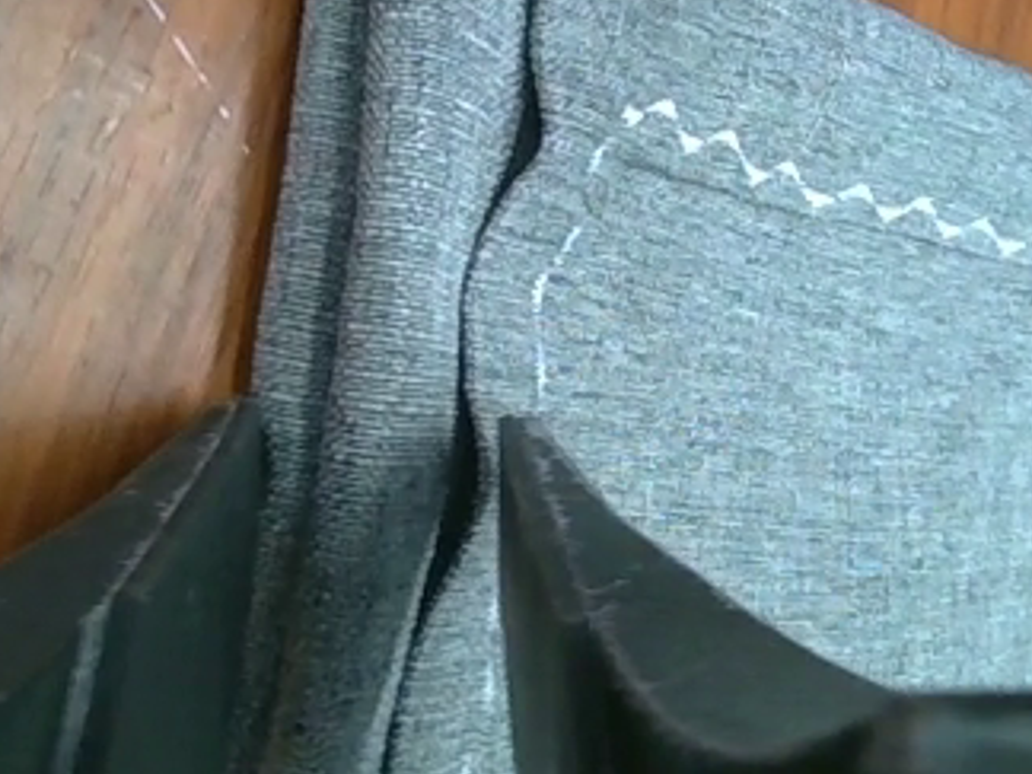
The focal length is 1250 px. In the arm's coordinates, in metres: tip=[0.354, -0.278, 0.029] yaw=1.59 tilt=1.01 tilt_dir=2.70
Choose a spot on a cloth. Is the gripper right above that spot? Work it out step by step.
Cloth: at (823, 275)
Going straight down, the gripper lands at: (358, 437)
Error right in the image ≈ 0.102 m
Error up in the image ≈ 0.020 m
Image right, in the arm's axes = (cos(yaw), sin(yaw)) = (cos(1.59), sin(1.59)) = (-0.019, 1.000)
Image up, in the arm's axes = (-sin(yaw), cos(yaw)) = (-1.000, -0.019)
Move = error right · image right + error up · image up = 0.102 · (-0.019, 1.000) + 0.020 · (-1.000, -0.019) = (-0.022, 0.102) m
Target = tip + move = (0.354, -0.278) + (-0.022, 0.102) = (0.332, -0.176) m
Distance to move = √((-0.022)² + 0.102²) = 0.104 m
Lined up (within 0.02 m)? 0.104 ≥ 0.02, so no
